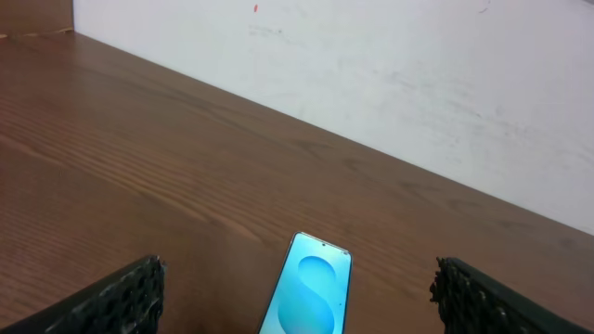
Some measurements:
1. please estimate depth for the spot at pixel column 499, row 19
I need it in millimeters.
Approx. 494 mm
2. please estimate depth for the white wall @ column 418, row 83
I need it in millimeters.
Approx. 557 mm
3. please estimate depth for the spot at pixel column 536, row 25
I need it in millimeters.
Approx. 491 mm
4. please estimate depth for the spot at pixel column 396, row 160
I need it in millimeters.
Approx. 616 mm
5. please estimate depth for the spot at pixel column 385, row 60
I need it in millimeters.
Approx. 546 mm
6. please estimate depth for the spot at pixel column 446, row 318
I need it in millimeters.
Approx. 88 mm
